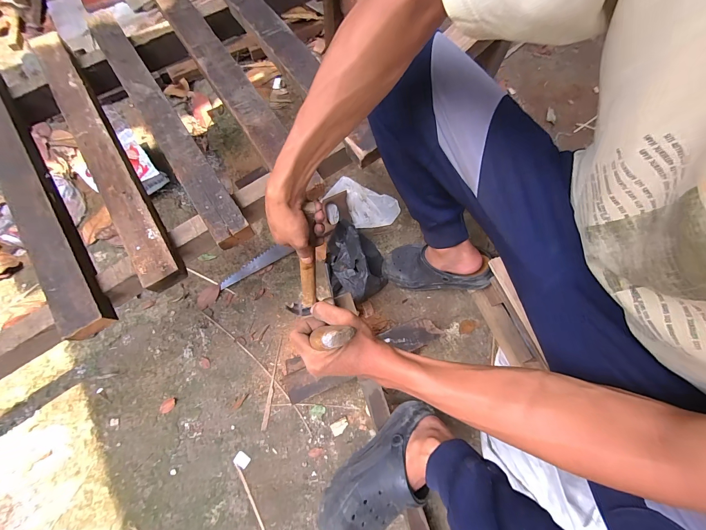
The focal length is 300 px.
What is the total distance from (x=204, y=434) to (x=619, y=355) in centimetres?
77.0

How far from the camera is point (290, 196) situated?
368 millimetres

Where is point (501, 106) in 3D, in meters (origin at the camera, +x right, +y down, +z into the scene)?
(0.206, -0.218, 0.415)

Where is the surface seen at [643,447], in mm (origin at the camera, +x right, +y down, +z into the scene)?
(214, 134, 221)

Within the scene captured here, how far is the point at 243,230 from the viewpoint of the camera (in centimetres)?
49.5

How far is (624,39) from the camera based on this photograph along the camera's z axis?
19.6 cm

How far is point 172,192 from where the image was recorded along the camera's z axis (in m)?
0.887

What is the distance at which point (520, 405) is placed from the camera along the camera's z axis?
269mm

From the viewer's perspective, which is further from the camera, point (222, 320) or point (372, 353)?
point (222, 320)

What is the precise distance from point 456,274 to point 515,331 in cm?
20.2

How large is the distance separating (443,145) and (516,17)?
0.618ft

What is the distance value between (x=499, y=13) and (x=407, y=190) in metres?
0.340

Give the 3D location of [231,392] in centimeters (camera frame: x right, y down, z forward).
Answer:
(-28.6, 29.9, 70.6)

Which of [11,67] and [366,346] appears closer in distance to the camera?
[366,346]

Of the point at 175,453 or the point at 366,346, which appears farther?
the point at 175,453

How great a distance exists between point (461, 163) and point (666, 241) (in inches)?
9.99

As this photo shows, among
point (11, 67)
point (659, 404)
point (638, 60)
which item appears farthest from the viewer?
point (11, 67)

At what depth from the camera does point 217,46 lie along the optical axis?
60.3 cm

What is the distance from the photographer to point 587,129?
1.040 meters

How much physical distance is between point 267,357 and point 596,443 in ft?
2.110

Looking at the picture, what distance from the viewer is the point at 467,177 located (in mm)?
405

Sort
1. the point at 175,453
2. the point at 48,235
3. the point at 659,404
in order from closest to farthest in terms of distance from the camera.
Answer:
the point at 659,404 < the point at 48,235 < the point at 175,453

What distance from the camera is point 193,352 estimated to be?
730 mm
